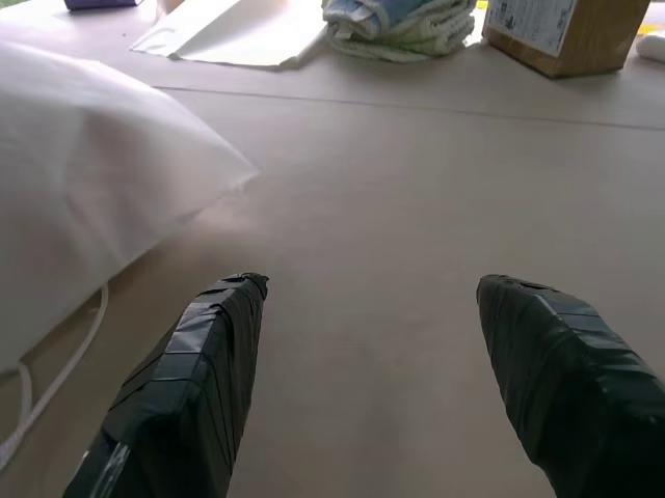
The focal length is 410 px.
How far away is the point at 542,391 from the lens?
0.230 feet

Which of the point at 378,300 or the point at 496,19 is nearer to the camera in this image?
the point at 378,300

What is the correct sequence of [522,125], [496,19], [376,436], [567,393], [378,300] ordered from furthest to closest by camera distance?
[496,19] → [522,125] → [378,300] → [376,436] → [567,393]

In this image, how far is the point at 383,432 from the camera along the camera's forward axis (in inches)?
4.59

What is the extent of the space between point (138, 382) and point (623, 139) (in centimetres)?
32.3

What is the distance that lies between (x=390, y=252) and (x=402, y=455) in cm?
9.8

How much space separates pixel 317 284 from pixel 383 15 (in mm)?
294

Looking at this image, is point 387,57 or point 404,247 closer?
point 404,247

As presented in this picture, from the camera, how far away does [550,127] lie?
287 mm

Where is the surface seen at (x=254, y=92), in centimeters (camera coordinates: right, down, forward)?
(-6.1, -13.3, 34.4)

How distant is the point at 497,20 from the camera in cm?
40.4

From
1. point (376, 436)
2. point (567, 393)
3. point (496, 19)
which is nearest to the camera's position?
point (567, 393)

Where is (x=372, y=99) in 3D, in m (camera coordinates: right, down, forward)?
(0.037, -0.123, 0.333)

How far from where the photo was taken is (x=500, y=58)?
39.1cm

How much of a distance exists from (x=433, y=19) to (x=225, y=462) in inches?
16.15

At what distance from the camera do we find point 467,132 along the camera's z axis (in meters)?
0.284

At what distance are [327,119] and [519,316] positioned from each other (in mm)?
252

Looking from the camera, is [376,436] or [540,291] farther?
[376,436]

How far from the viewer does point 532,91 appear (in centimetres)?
33.3

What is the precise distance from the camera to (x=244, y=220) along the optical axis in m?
0.212

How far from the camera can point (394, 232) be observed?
0.662 ft

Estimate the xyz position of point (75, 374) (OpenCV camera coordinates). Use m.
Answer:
(-0.089, 0.044, 0.143)

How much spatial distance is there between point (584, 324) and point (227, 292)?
0.215 ft
